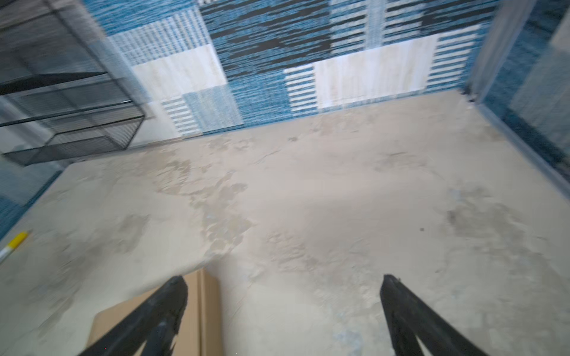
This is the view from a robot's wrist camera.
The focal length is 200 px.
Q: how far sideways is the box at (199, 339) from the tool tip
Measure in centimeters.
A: Left 9.4 cm
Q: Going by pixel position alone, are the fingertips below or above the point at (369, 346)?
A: Above
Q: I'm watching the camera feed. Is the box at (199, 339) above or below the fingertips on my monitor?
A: Below
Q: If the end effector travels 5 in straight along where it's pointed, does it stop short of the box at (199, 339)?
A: No
